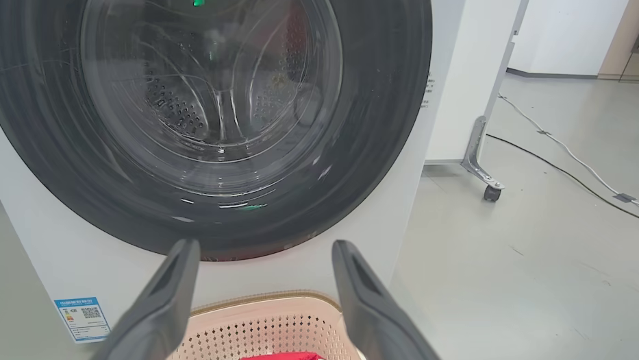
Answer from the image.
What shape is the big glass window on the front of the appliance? The window is round.
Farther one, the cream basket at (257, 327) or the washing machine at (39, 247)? the cream basket
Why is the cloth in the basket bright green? It's actually red.
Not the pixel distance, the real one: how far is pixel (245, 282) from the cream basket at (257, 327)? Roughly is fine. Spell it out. seven centimetres
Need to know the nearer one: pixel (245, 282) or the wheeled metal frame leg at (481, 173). pixel (245, 282)
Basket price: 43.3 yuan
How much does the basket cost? The basket costs 43.3 yuan.
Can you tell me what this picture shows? A gripper is held in front of a white front-loading washing machine, with a perforated basket holding something red below it.
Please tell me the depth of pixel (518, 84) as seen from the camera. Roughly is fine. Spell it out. two hundred eighty-three centimetres
